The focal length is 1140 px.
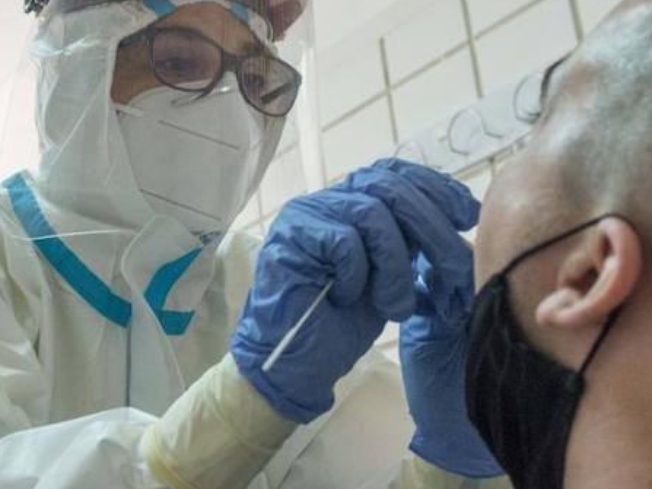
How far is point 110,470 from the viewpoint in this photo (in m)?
0.85

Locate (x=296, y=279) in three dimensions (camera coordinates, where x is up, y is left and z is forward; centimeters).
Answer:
(-3, 2, 88)

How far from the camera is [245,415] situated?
2.76 ft

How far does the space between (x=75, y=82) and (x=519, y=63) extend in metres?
0.70

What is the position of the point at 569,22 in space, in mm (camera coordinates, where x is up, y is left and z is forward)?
(299, -321, 1606)

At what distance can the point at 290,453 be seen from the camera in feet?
4.24

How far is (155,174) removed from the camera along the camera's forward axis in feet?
4.00

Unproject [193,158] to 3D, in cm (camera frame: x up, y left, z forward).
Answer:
(9, 14, 122)

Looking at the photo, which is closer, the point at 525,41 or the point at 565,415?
the point at 565,415

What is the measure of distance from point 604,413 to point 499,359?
0.08 m

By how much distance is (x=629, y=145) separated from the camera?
752 mm

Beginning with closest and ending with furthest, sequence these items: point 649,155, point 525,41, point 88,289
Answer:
point 649,155 → point 88,289 → point 525,41

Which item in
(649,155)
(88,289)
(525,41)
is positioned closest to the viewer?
(649,155)

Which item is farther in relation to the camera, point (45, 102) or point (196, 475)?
point (45, 102)

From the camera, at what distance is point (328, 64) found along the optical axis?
208 cm

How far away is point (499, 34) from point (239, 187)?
608 millimetres

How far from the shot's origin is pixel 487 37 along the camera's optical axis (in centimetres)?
174

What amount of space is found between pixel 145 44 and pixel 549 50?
0.63 metres

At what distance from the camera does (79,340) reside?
1.18 m

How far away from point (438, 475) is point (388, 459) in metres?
0.19

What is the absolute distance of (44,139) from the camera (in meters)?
1.28

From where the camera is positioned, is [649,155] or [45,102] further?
[45,102]

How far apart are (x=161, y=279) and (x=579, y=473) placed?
1.84 feet
